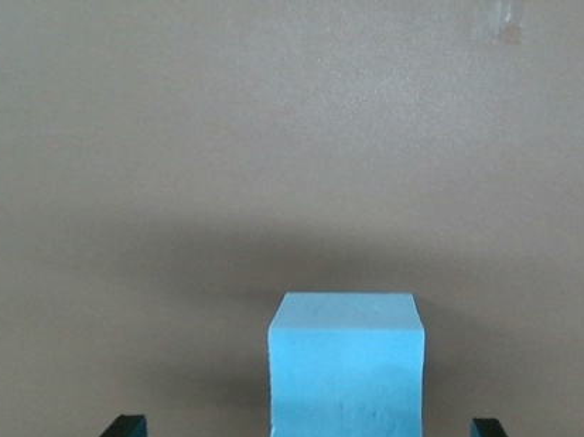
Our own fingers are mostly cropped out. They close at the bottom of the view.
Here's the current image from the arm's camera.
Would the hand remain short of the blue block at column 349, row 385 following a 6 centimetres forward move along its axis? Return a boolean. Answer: False
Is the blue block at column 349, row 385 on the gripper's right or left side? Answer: Right.
